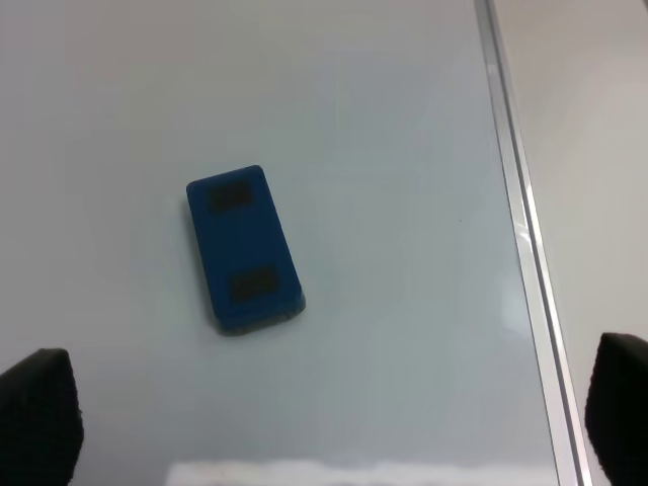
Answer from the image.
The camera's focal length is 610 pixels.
- required lateral move for the board eraser @ [253, 282]: Left.
- forward distance from the fingertips along the approach axis to the board eraser @ [253, 282]: 24.3 cm.
